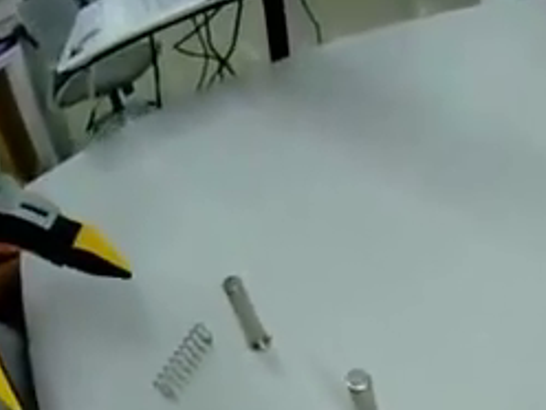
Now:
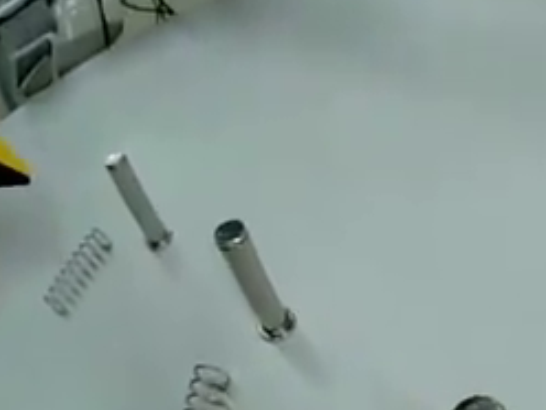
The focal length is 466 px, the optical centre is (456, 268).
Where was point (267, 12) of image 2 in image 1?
[319, 87]
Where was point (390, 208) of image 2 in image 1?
[455, 334]
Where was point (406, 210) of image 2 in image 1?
[467, 337]
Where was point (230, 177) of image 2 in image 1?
[315, 287]
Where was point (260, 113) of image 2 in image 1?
[335, 221]
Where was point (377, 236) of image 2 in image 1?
[446, 360]
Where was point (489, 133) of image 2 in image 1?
[533, 264]
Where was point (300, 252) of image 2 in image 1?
[385, 368]
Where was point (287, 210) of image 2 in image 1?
[370, 328]
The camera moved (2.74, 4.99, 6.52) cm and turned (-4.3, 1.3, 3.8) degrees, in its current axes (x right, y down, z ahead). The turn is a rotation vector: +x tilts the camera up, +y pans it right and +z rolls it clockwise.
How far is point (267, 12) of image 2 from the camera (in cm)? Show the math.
Same point in image 1: (319, 87)
Lens distortion: too large to triangulate
Depth by eye: about 43.7 cm
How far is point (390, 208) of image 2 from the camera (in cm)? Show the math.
Same point in image 1: (455, 334)
Lens distortion: small
Without the rotation = (455, 334) rotated by (4.3, -1.3, -3.8) degrees = (448, 299)
Parallax in y = 299 - 208 = 91 px
Pixels from centre = 299 - 268 = 31 px
Depth = (focal length * move down - pixels from centre * move ahead) / parallax = (466 * 4.99 - 31 * 6.52) / 91 = (2325.34 - 202.12) / 91 = 2123.22 / 91 = 23.3 cm
